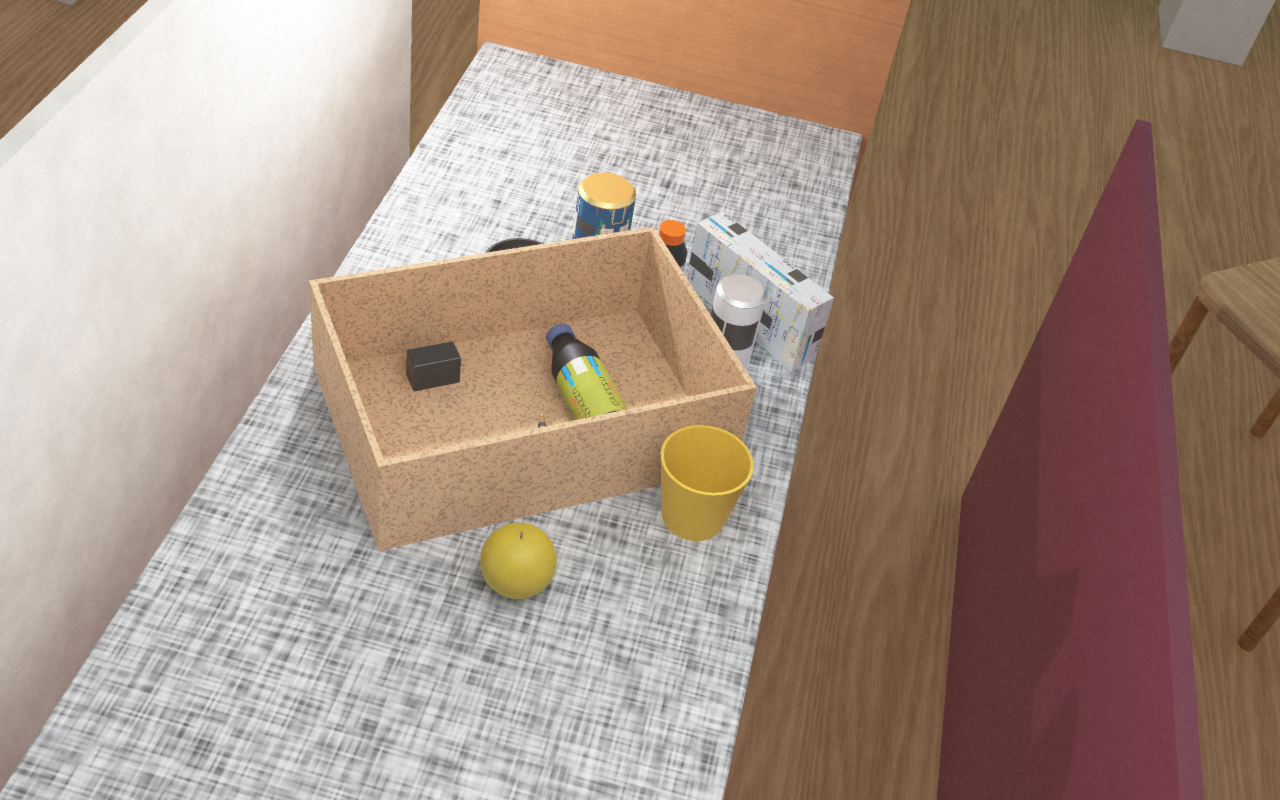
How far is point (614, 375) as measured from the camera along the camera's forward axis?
1487mm

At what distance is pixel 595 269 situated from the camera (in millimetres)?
1495

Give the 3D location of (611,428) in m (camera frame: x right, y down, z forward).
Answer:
(-0.027, 0.027, 1.288)

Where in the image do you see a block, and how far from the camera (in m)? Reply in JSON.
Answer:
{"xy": [433, 366], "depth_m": 1.413}

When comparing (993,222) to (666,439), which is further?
(993,222)

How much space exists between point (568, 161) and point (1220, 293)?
106.6 centimetres

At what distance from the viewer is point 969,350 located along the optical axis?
264.4 centimetres

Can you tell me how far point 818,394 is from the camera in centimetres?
249.7

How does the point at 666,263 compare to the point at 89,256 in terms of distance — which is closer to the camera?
the point at 89,256

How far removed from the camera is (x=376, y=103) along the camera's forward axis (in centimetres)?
191.0

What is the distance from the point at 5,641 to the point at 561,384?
1.921 feet

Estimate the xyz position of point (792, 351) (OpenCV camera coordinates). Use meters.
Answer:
(0.171, -0.054, 1.517)

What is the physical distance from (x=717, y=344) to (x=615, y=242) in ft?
0.601

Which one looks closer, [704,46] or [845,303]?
[704,46]

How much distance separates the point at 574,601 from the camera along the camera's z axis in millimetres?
1270

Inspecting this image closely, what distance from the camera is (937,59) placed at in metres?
3.430

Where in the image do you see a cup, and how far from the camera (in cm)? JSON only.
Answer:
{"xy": [704, 471], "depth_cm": 136.4}

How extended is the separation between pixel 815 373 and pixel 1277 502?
0.868 meters

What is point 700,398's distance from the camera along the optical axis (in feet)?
4.304
